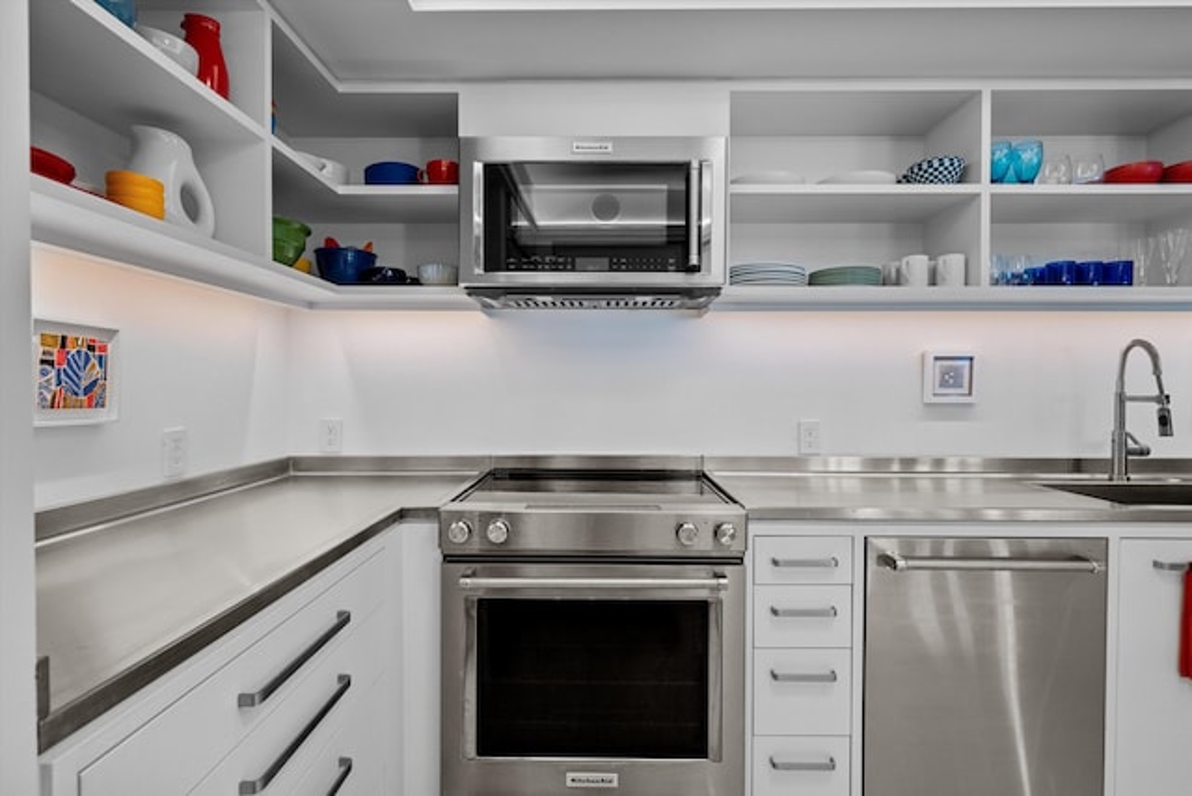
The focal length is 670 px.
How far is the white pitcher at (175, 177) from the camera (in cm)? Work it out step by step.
Edges: (135, 125), (214, 234)
Physical size ≈ 27.1 cm
Size in the image = √((214 - 135)² + (234 - 125)²) = 135 px
Distance = focal length × physical size / size in the image = 670 × 27.1 / 135 = 134.5 cm
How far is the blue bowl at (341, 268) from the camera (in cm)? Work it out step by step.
Edges: (315, 265), (375, 265)
Physical size ≈ 17.9 cm
Size in the image = 375 - 315 = 60 px
Distance = focal length × physical size / size in the image = 670 × 17.9 / 60 = 199.9 cm
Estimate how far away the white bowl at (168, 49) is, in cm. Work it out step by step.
Edges: (136, 25), (198, 70)
Physical size ≈ 14.8 cm
Size in the image = √((198 - 136)² + (70 - 25)²) = 77 px
Distance = focal length × physical size / size in the image = 670 × 14.8 / 77 = 128.8 cm
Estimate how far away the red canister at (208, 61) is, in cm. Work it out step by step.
Edges: (203, 13), (216, 93)
Physical size ≈ 17.6 cm
Size in the image = √((216 - 203)² + (93 - 13)²) = 81 px
Distance = focal length × physical size / size in the image = 670 × 17.6 / 81 = 145.6 cm
